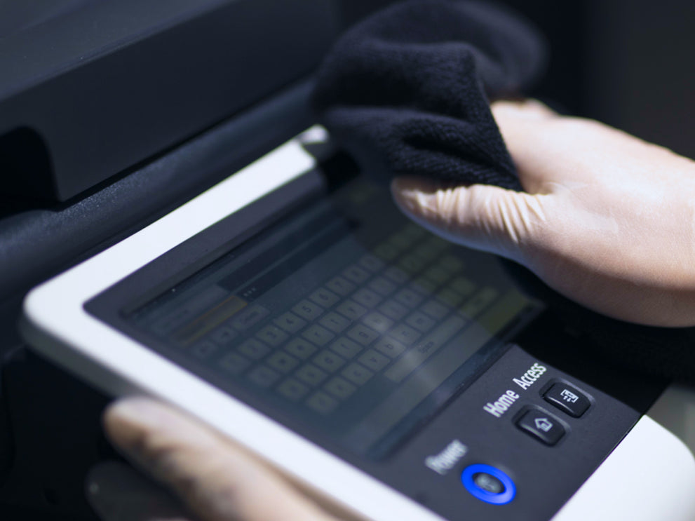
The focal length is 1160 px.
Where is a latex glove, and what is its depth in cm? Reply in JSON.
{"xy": [641, 225], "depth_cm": 44.5}
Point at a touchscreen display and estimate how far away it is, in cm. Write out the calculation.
Pixel: (327, 317)
Edge pixels: (87, 306), (528, 317)
Span in the image = √((528 − 87)² + (317 − 306)²) = 441 px
Physical span ≈ 16.4 cm
Depth = focal length × physical span ÷ span in the image = 1160 × 16.4 ÷ 441 = 43.1 cm
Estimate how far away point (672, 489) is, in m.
0.424
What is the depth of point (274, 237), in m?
0.449
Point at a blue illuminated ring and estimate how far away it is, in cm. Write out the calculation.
Pixel: (484, 493)
Edge pixels: (462, 472), (514, 496)
Span in the image = √((514 − 462)² + (496 − 472)²) = 57 px
Physical span ≈ 2.0 cm
Depth = focal length × physical span ÷ span in the image = 1160 × 2.0 ÷ 57 = 40.7 cm
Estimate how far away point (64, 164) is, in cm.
41.9
